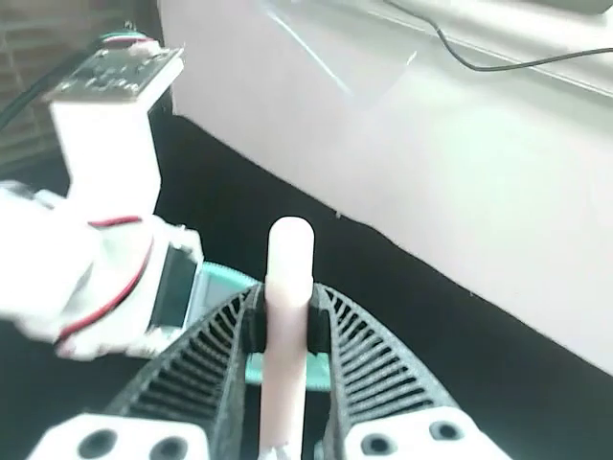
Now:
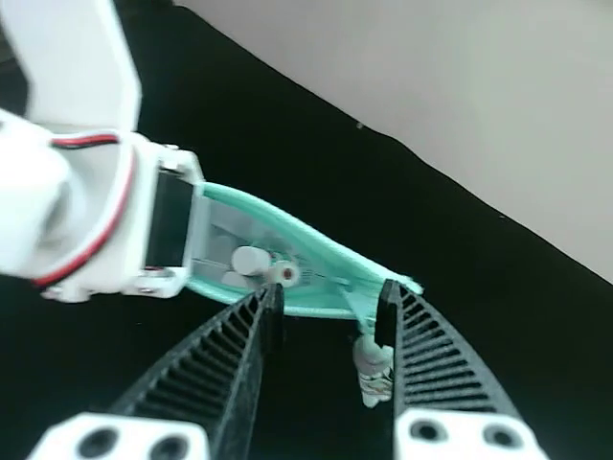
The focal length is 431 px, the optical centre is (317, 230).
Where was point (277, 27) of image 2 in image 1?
[263, 132]
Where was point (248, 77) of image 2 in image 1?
[237, 174]
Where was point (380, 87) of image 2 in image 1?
[354, 181]
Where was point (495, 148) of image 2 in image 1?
[457, 232]
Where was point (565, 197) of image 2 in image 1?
[523, 275]
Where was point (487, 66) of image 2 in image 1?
[442, 163]
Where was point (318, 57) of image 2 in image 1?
[299, 156]
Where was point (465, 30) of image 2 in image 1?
[422, 134]
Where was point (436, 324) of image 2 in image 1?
on the gripper
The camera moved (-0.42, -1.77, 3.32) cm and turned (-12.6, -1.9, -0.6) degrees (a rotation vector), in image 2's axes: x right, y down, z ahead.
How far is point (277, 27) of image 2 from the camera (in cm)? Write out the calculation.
Match in image 1: (263, 132)
Lens distortion: small
Without the rotation = (263, 132) rotated by (12.6, 1.9, 0.6) degrees = (275, 25)
Disparity in x = 275 - 277 = -2 px, too small to triangulate
Estimated depth ≈ 50.7 cm
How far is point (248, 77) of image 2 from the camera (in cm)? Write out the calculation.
Match in image 1: (237, 174)
Lens distortion: small
Without the rotation = (237, 174) rotated by (12.6, 1.9, 0.6) degrees = (249, 73)
Disparity in y = 73 - 77 = -4 px, too small to triangulate
Estimated depth ≈ 53.2 cm
